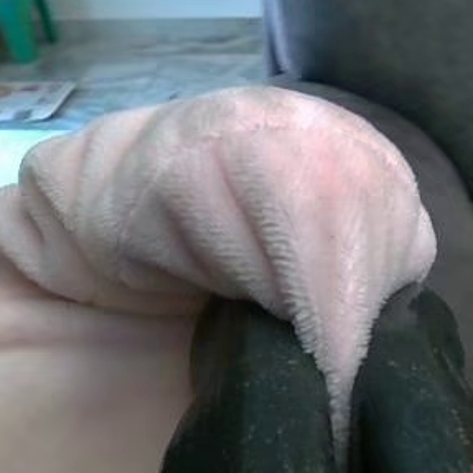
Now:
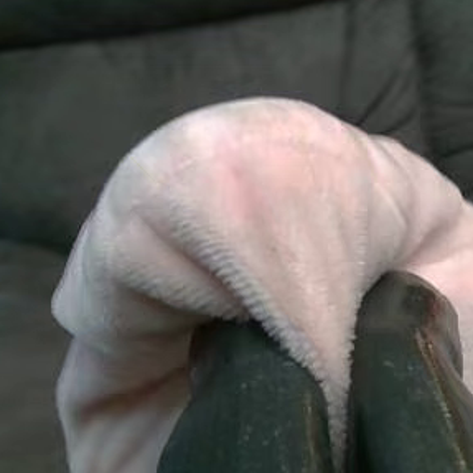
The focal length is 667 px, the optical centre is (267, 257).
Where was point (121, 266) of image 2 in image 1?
moved
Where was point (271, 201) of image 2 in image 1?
moved
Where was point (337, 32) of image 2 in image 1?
out of view
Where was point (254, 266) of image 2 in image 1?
moved
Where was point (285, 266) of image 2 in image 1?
moved
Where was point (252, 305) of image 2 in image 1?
moved
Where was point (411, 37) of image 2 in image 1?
out of view
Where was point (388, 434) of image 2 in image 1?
on the gripper
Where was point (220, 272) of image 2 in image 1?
moved
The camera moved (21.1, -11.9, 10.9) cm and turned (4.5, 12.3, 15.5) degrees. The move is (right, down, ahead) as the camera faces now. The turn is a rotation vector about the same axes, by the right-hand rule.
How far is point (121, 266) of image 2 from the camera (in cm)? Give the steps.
Match in image 1: it moved, so can't triangulate
Depth by eye ≈ 8.0 cm
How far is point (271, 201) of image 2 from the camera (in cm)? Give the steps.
Match in image 1: it moved, so can't triangulate
Depth by eye ≈ 7.5 cm
